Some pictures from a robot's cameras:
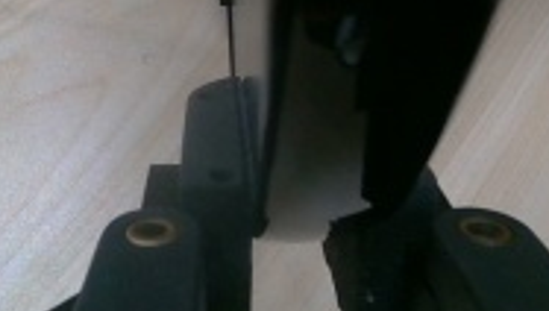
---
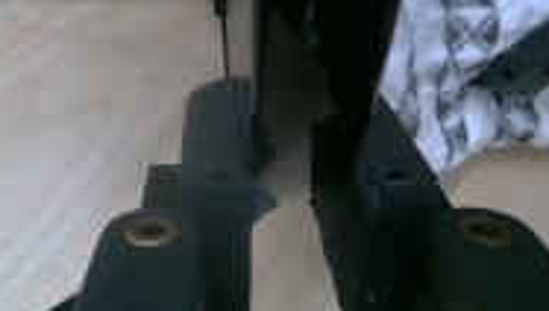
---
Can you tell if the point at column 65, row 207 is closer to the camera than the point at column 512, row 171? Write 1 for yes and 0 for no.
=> 1
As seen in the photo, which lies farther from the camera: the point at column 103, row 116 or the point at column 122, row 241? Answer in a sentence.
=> The point at column 103, row 116 sits farther back.
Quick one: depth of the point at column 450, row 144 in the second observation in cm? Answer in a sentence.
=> Its depth is about 17.4cm.
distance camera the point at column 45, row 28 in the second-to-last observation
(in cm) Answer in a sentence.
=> I'd say 16.8cm.
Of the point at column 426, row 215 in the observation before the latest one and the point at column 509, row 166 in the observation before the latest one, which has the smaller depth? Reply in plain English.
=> The point at column 426, row 215 in the observation before the latest one.
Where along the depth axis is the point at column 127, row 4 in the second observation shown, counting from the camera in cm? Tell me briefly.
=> Depth: 19.5cm.
